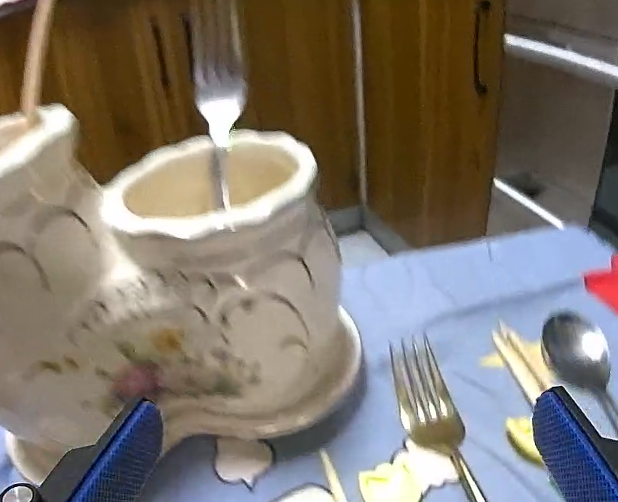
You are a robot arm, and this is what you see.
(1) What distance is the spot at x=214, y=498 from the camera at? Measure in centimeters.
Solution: From the lens, the spot at x=214, y=498 is about 17.9 centimeters away.
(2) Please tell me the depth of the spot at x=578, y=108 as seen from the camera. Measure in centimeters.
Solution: The distance between the lens and the spot at x=578, y=108 is 47.8 centimeters.
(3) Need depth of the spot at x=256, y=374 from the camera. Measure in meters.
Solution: From the viewpoint of this photo, the spot at x=256, y=374 is 0.167 meters away.
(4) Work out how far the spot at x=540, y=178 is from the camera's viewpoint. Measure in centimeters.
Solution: The spot at x=540, y=178 appears at a camera distance of 58.3 centimeters.
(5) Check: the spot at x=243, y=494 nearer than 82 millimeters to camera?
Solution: no
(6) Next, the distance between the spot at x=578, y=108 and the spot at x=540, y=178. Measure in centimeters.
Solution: In the real scene, the spot at x=578, y=108 and the spot at x=540, y=178 are separated by 13.0 centimeters, point to point.
